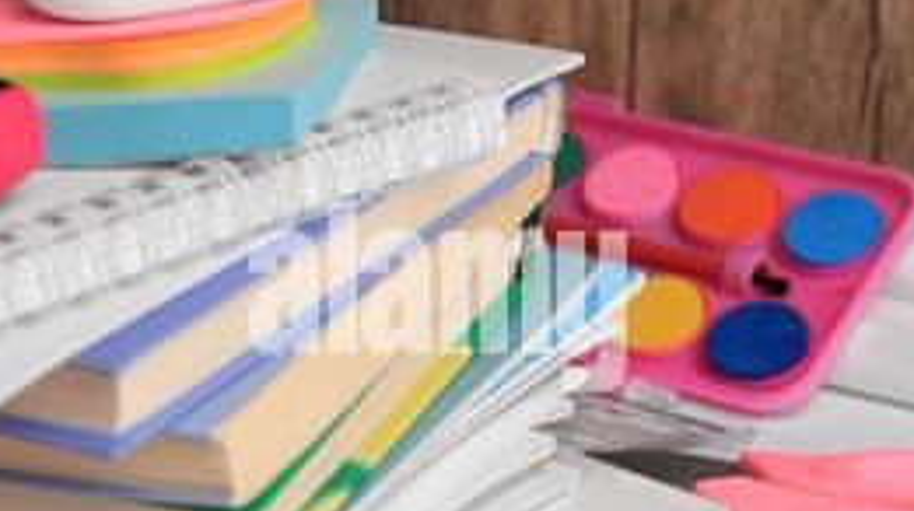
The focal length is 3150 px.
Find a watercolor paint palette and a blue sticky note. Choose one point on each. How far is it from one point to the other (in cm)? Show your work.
Watercolor paint palette: at (733, 250), depth ≈ 83.3 cm
Blue sticky note: at (218, 103), depth ≈ 62.2 cm
Difference in the image plane ≈ 12.4 cm
Depth difference = 83.3 - 62.2 = 21.1 cm
Straight-line distance = √(difference in the image plane² + depth difference²) = √(12.4² + 21.1²) = 24.5 cm
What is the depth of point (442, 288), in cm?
66.5
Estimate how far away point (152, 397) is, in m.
0.573
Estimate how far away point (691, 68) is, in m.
0.891
